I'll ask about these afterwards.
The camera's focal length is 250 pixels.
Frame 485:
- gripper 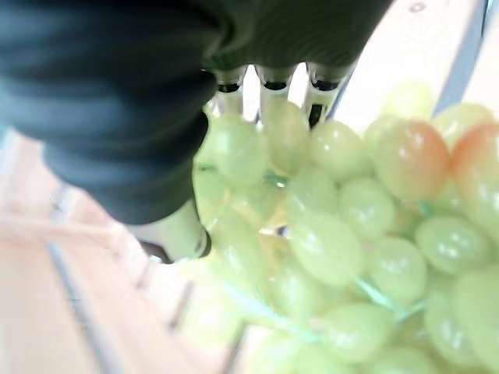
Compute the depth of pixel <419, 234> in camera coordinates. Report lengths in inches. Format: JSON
{"result_in": 4.0}

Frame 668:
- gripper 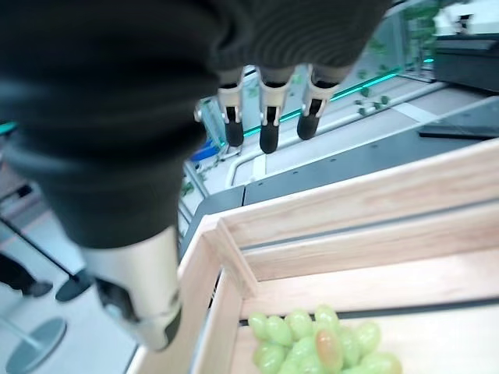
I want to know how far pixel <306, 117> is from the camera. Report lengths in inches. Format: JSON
{"result_in": 6.6}

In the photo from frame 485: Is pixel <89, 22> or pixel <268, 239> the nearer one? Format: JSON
{"result": "pixel <89, 22>"}

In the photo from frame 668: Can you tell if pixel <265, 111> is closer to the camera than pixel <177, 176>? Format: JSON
{"result": false}

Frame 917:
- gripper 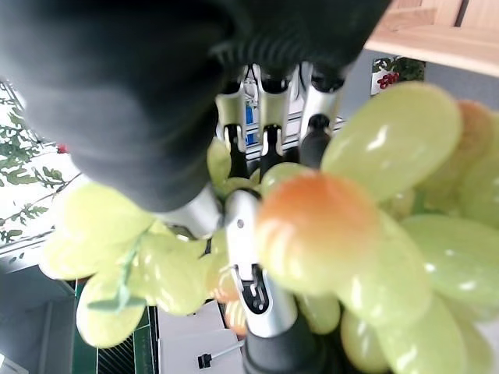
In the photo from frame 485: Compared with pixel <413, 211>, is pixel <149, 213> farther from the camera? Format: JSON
{"result": false}

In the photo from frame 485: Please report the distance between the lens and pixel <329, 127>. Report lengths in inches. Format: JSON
{"result_in": 4.7}

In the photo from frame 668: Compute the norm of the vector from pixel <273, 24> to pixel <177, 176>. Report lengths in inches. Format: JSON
{"result_in": 1.7}

